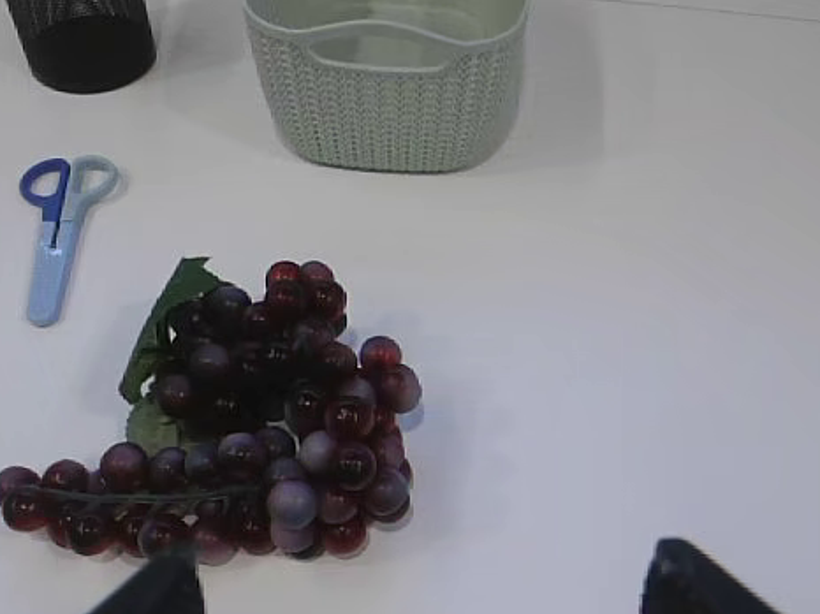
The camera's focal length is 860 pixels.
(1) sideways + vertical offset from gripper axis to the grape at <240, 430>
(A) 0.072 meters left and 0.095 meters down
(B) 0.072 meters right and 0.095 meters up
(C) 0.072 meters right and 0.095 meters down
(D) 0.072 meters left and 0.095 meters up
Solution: A
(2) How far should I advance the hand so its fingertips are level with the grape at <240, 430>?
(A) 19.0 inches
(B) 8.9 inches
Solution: B
